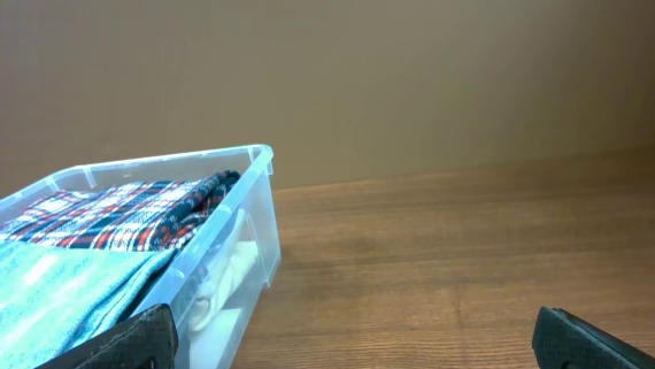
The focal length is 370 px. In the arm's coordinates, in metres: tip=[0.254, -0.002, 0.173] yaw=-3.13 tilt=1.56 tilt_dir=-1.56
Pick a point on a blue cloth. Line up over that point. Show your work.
Blue cloth: at (70, 287)
Going straight down, the gripper lands: below the image
Error right in the image: about -0.191 m
Error up in the image: about 0.107 m
Image right, in the arm's axes = (cos(yaw), sin(yaw)) = (cos(-3.13), sin(-3.13)) = (-1.000, -0.012)
Image up, in the arm's axes = (-sin(yaw), cos(yaw)) = (0.012, -1.000)
Move = error right * image right + error up * image up = -0.191 * (-1.000, -0.012) + 0.107 * (0.012, -1.000) = (0.192, -0.105) m
New position = tip + move = (0.254, -0.002) + (0.192, -0.105) = (0.446, -0.107) m
Distance to move = sqrt(0.192^2 + (-0.105)^2) = 0.219 m
Lined up before moving (within 0.02 m)? 0.219 >= 0.02, so no
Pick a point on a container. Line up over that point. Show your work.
Container: at (238, 233)
Going straight down, the gripper lands: below the image
Error right in the image: about -0.124 m
Error up in the image: about 0.205 m
Image right, in the arm's axes = (cos(yaw), sin(yaw)) = (cos(-3.13), sin(-3.13)) = (-1.000, -0.012)
Image up, in the arm's axes = (-sin(yaw), cos(yaw)) = (0.012, -1.000)
Move = error right * image right + error up * image up = -0.124 * (-1.000, -0.012) + 0.205 * (0.012, -1.000) = (0.126, -0.204) m
New position = tip + move = (0.254, -0.002) + (0.126, -0.204) = (0.380, -0.206) m
Distance to move = sqrt(0.126^2 + (-0.204)^2) = 0.240 m
Lined up before moving (within 0.02 m)? 0.240 >= 0.02, so no
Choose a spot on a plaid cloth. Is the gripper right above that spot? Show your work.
Plaid cloth: at (141, 216)
Going straight down, the gripper lands: below the image
Error right in the image: about -0.202 m
Error up in the image: about 0.205 m
Image right, in the arm's axes = (cos(yaw), sin(yaw)) = (cos(-3.13), sin(-3.13)) = (-1.000, -0.012)
Image up, in the arm's axes = (-sin(yaw), cos(yaw)) = (0.012, -1.000)
Move = error right * image right + error up * image up = -0.202 * (-1.000, -0.012) + 0.205 * (0.012, -1.000) = (0.204, -0.203) m
New position = tip + move = (0.254, -0.002) + (0.204, -0.203) = (0.458, -0.205) m
Distance to move = sqrt(0.204^2 + (-0.203)^2) = 0.288 m
Lined up (within 0.02 m)? 0.288 >= 0.02, so no
